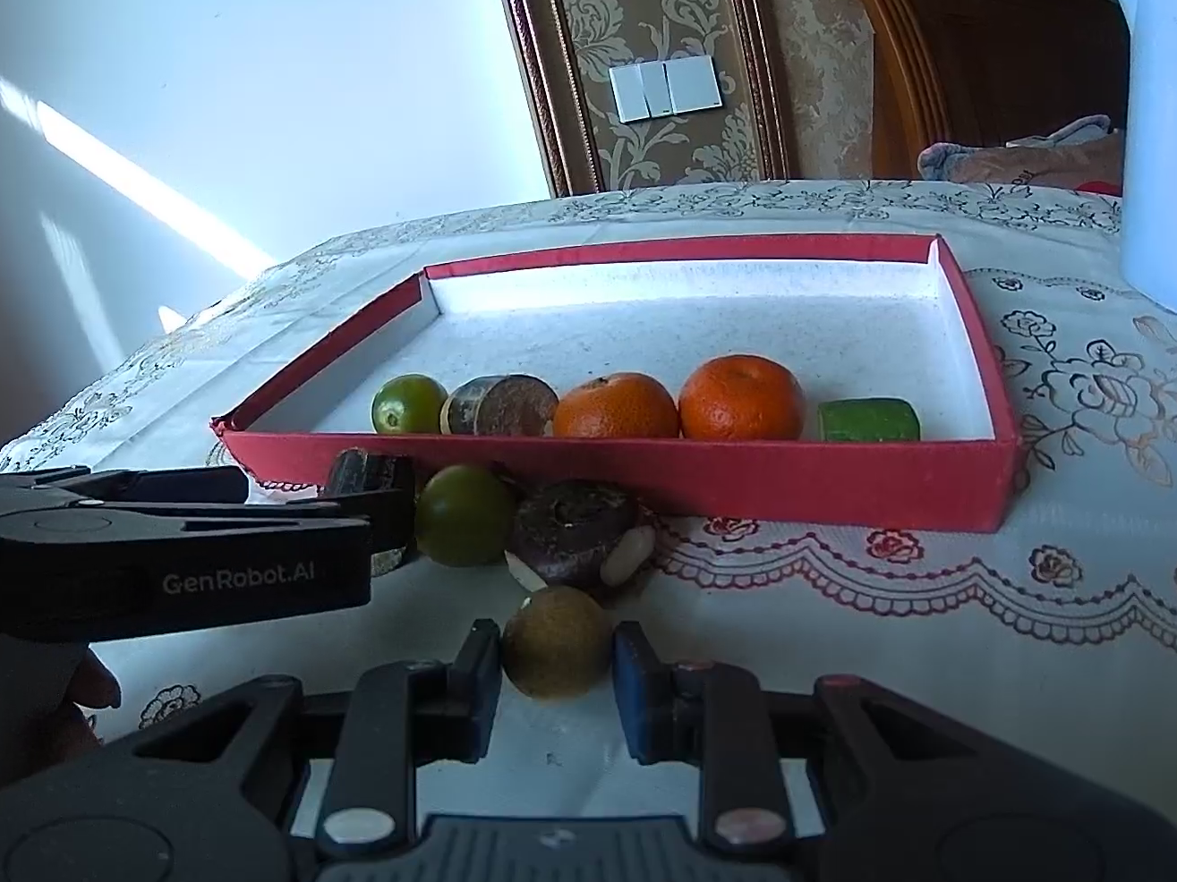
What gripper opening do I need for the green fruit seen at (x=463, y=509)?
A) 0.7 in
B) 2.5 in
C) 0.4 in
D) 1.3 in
D
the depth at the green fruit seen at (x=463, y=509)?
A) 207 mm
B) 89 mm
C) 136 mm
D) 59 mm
A
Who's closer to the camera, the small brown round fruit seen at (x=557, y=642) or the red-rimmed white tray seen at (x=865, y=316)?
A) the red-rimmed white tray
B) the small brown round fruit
B
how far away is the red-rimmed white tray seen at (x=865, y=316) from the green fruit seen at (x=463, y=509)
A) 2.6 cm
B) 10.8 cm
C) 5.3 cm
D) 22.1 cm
D
